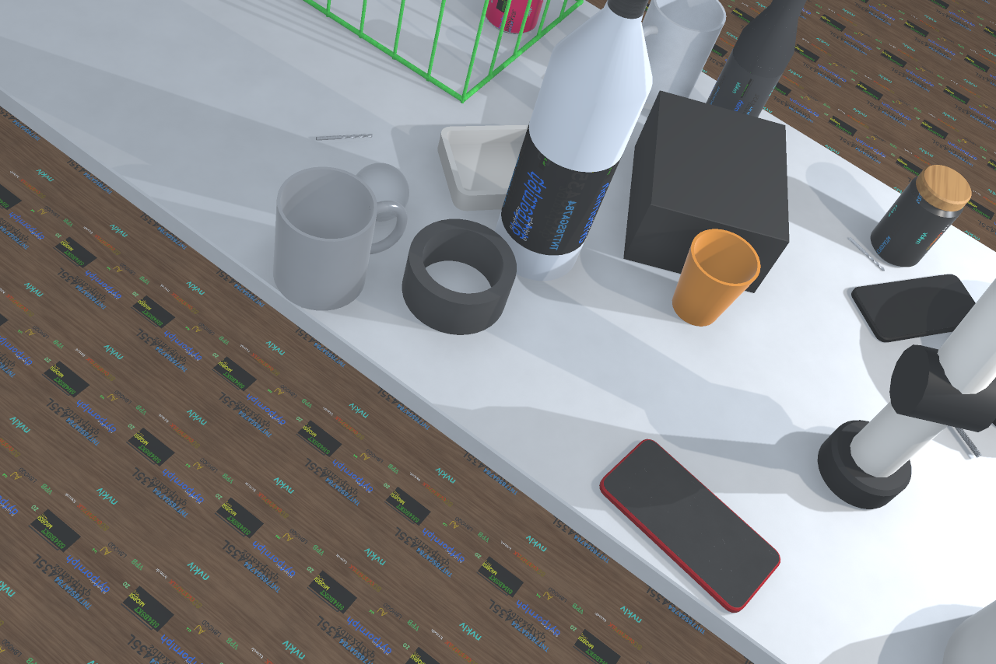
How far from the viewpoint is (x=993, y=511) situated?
952 mm

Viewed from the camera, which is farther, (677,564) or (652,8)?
(652,8)

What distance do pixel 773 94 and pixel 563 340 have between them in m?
1.64

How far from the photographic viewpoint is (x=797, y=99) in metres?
2.38

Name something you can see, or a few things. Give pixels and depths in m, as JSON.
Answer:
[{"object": "box", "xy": [706, 183], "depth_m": 1.004}, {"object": "bottle", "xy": [576, 139], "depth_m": 0.845}]

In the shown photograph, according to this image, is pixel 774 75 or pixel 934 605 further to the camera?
pixel 774 75

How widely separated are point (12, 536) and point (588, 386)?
93.4 cm

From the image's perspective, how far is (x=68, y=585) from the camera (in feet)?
4.57

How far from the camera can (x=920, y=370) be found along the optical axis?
0.81m

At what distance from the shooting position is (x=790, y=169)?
1176mm

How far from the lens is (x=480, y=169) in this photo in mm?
1064

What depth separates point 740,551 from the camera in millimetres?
860

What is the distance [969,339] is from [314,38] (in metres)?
0.75

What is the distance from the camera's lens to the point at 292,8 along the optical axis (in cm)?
115.3

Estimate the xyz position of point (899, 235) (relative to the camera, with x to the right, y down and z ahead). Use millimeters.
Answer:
(432, -104, 1085)

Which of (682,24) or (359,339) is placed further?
(682,24)

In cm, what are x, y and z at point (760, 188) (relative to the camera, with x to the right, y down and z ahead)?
(26.5, -14.5, 101.7)

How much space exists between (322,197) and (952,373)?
55.4 cm
